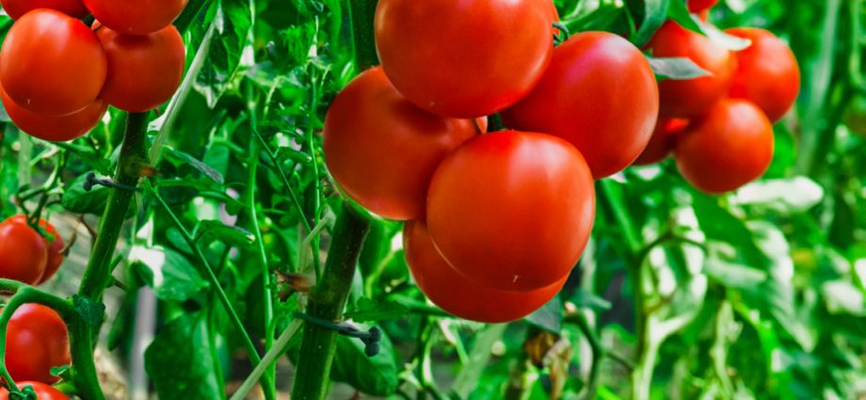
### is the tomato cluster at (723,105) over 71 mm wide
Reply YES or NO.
YES

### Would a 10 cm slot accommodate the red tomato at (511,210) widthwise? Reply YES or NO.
YES

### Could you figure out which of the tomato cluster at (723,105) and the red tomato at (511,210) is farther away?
Probably the tomato cluster.

